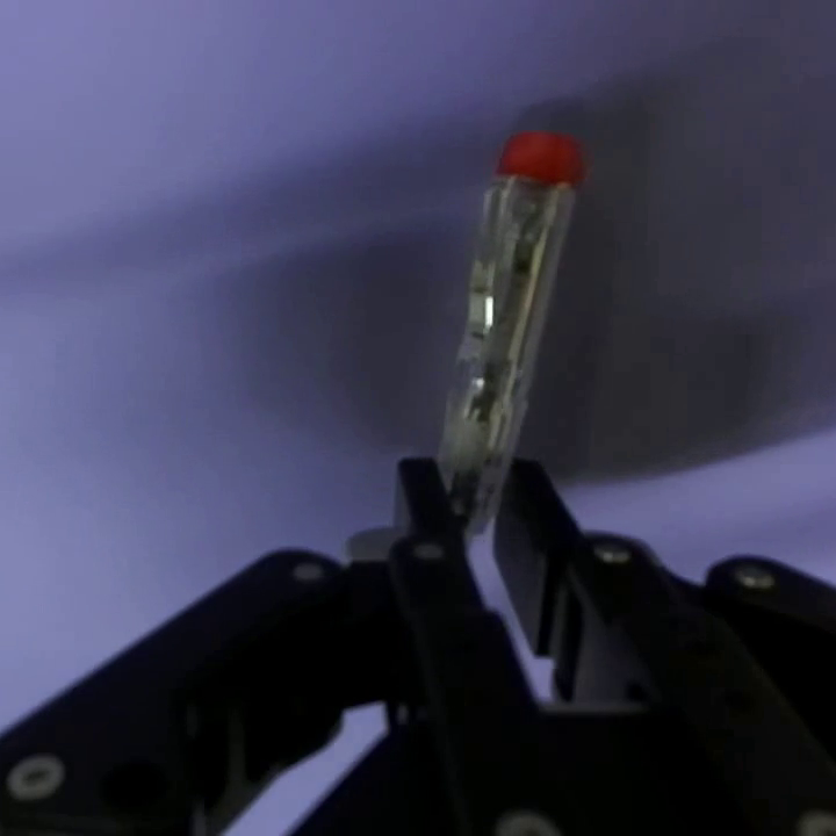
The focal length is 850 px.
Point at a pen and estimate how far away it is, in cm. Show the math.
Location: (506, 312)
Edges: (465, 324), (541, 342)
Span in pixels = √((541 − 465)² + (342 − 324)²) = 78 px
True span ≈ 1.5 cm
Depth = focal length × true span ÷ span in pixels = 850 × 1.5 ÷ 78 = 16.3 cm
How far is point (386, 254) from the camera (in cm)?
17.4
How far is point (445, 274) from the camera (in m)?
0.17
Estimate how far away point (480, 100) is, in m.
0.17
